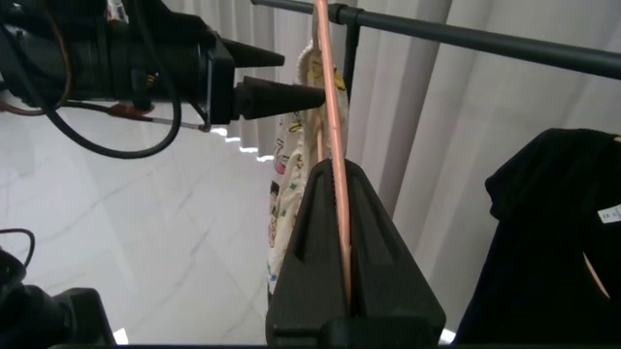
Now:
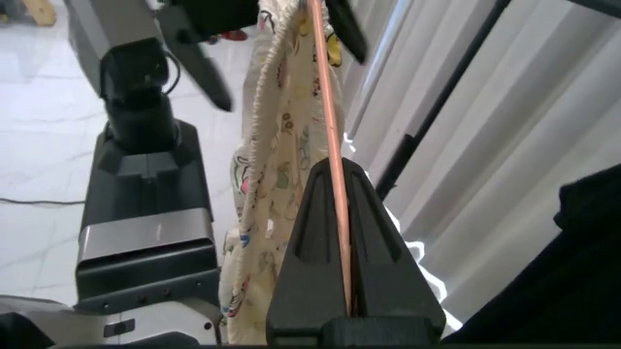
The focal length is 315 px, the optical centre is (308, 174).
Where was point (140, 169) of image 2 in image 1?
out of view
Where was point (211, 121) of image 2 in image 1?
[144, 212]
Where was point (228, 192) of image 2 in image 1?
[187, 282]
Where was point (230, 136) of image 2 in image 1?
[169, 219]
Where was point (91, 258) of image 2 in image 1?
out of view
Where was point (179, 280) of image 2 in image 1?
out of view
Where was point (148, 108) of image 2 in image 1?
[15, 320]
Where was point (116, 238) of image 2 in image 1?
out of view
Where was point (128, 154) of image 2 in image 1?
out of view
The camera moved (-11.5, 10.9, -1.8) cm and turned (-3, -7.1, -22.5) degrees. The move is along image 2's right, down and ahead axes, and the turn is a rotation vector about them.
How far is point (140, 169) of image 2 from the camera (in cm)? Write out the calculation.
In image 1: out of view, so can't triangulate
Estimated depth ≈ 44.1 cm
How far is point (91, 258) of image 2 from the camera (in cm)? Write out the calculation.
In image 1: out of view, so can't triangulate
Estimated depth ≈ 33.9 cm
